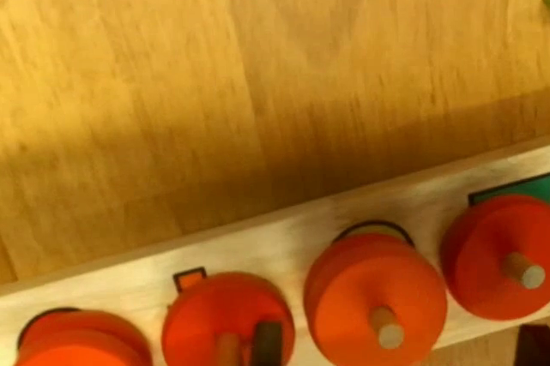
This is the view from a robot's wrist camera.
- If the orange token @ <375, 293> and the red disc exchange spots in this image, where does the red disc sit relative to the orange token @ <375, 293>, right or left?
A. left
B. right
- B. right
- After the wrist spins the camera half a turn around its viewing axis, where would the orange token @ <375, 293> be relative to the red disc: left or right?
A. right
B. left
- B. left
